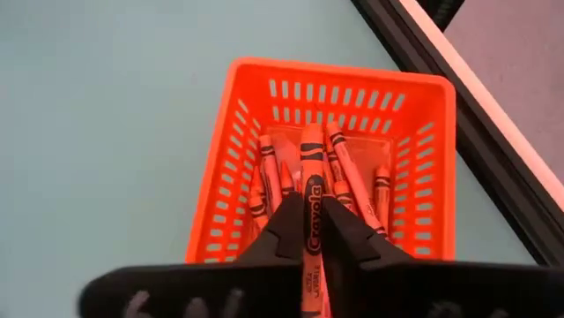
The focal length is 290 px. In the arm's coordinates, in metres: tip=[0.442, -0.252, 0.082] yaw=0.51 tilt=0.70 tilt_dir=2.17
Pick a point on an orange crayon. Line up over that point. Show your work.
Orange crayon: at (312, 191)
Going straight down, the gripper lands at: (311, 229)
Offset right in the image ≈ 0.000 m
Offset up in the image ≈ 0.004 m
Image right, in the arm's axes = (cos(yaw), sin(yaw)) = (cos(0.51), sin(0.51)) = (0.873, 0.488)
Image up, in the arm's axes = (-sin(yaw), cos(yaw)) = (-0.488, 0.873)
Move = offset right × image right + offset up × image up = 0.000 × (0.873, 0.488) + 0.004 × (-0.488, 0.873) = (-0.002, 0.003) m
Target = tip + move = (0.442, -0.252) + (-0.002, 0.003) = (0.440, -0.249) m
Length of the move = √((-0.002)² + 0.003²) = 0.004 m
Already lined up (within 0.02 m)? 0.004 < 0.02, so yes
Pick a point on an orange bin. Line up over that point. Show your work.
Orange bin: at (235, 115)
Going straight down, the gripper lands at: (311, 229)
Offset right in the image ≈ -0.040 m
Offset up in the image ≈ 0.054 m
Image right, in the arm's axes = (cos(yaw), sin(yaw)) = (cos(0.51), sin(0.51)) = (0.873, 0.488)
Image up, in the arm's axes = (-sin(yaw), cos(yaw)) = (-0.488, 0.873)
Move = offset right × image right + offset up × image up = -0.040 × (0.873, 0.488) + 0.054 × (-0.488, 0.873) = (-0.061, 0.028) m
Target = tip + move = (0.442, -0.252) + (-0.061, 0.028) = (0.381, -0.224) m
Length of the move = √((-0.061)² + 0.028²) = 0.067 m
Already lined up (within 0.02 m)? 0.067 ≥ 0.02, so no
